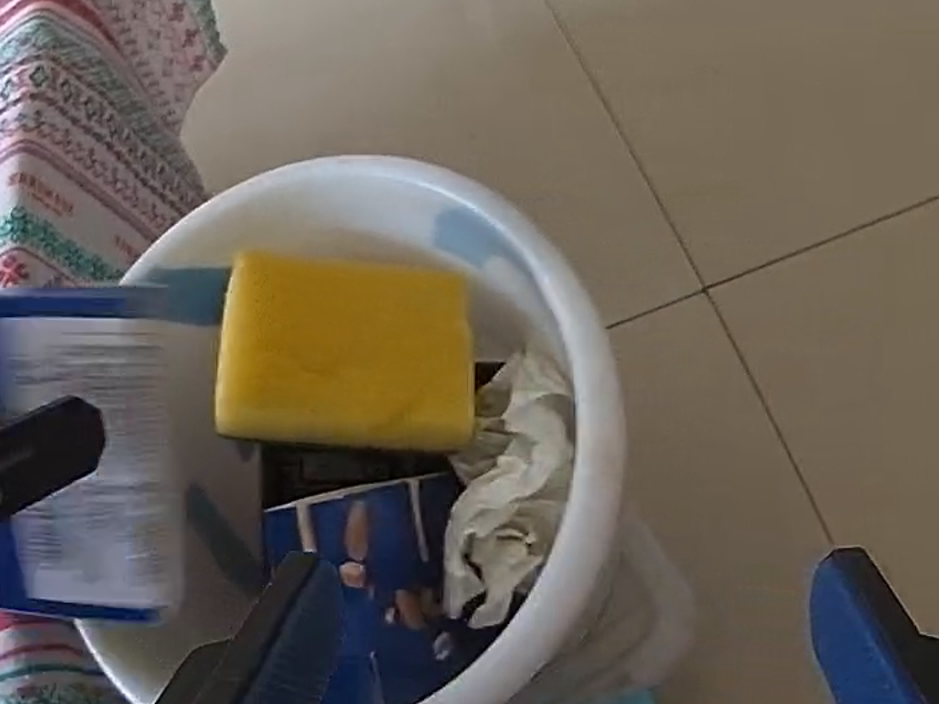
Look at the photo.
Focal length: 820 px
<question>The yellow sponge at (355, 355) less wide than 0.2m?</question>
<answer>yes</answer>
